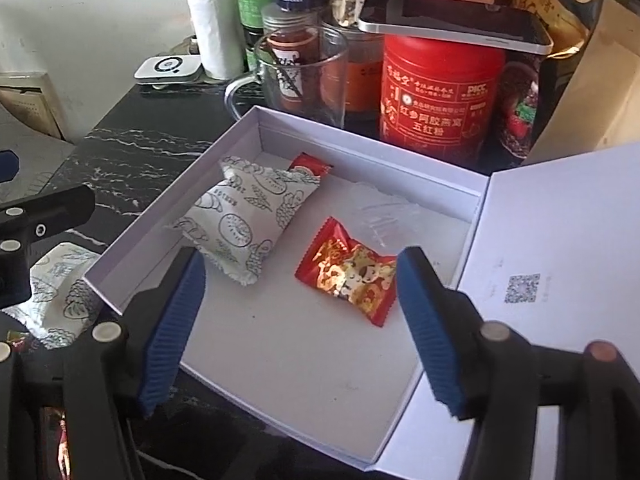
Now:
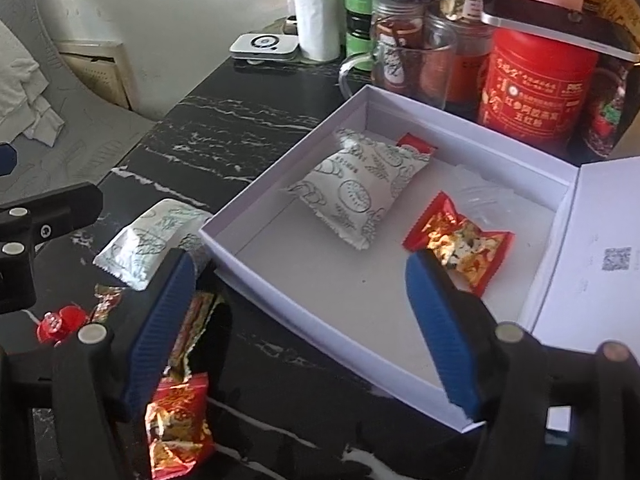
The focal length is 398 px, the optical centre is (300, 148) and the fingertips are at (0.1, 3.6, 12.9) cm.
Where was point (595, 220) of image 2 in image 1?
[502, 240]
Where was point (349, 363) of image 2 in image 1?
[243, 403]
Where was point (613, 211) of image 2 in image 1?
[523, 228]
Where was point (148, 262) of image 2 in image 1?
[42, 310]
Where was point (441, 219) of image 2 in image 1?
[332, 246]
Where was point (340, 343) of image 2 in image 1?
[234, 383]
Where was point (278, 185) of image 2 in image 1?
[162, 222]
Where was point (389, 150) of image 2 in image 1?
[274, 177]
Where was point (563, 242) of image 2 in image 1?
[464, 267]
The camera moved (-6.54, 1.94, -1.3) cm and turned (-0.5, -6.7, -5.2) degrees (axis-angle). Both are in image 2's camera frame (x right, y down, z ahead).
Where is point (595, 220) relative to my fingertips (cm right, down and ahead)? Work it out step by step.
In image 1: (502, 240)
Lens distortion: too large to triangulate
Depth ≈ 23.3 cm
Right of the camera ≈ 22.1 cm
Down from the camera ≈ 5.4 cm
From the fingertips = (right, down, depth) - fingertips = (22.1, 5.4, 23.3) - (0.1, 3.6, 12.9) = (22.0, 1.8, 10.4) cm
Between the fingers? no
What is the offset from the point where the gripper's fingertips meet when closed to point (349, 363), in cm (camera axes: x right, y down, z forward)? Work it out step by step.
In image 1: (243, 403)
Lens distortion: too large to triangulate
Depth ≈ 24.5 cm
Right of the camera ≈ 3.4 cm
Down from the camera ≈ 14.9 cm
From the fingertips = (right, down, depth) - fingertips = (3.4, 14.9, 24.5) - (0.1, 3.6, 12.9) = (3.3, 11.3, 11.6) cm
Between the fingers? no
